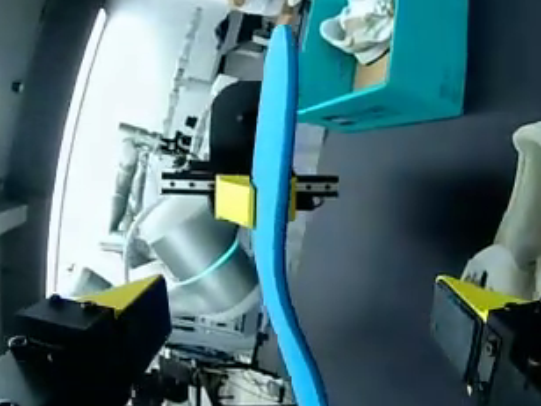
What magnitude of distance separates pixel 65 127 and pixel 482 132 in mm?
4812

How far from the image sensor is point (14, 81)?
362.1cm

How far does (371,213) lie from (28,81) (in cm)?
495.3

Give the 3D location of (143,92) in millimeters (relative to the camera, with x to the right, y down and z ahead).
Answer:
(-1647, -1357, 4358)

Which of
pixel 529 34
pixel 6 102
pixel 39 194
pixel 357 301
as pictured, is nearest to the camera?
pixel 529 34

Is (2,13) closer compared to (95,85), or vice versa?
(2,13)

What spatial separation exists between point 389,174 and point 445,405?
0.396 m

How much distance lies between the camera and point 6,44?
3131mm

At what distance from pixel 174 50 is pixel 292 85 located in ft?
15.752

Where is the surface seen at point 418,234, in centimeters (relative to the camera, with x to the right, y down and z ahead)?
(22.2, 5.3, 52.6)

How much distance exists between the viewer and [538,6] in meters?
0.324

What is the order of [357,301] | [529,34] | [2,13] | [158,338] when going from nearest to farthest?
[158,338] → [529,34] → [357,301] → [2,13]

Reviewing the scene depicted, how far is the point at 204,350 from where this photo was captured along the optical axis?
2389 millimetres

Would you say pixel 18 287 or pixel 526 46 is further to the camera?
pixel 18 287

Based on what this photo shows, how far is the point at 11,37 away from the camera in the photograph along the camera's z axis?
3.181 metres

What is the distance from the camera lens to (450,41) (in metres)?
0.443

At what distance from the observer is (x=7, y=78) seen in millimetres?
3426

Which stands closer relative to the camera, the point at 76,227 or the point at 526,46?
the point at 526,46

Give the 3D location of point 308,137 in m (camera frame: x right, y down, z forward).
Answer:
(0.107, -0.184, 1.033)

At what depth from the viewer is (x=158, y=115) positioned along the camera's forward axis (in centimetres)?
443.0

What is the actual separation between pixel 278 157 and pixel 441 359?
1.400 feet

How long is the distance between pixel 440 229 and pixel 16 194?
5095 millimetres

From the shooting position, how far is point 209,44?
444.9 cm
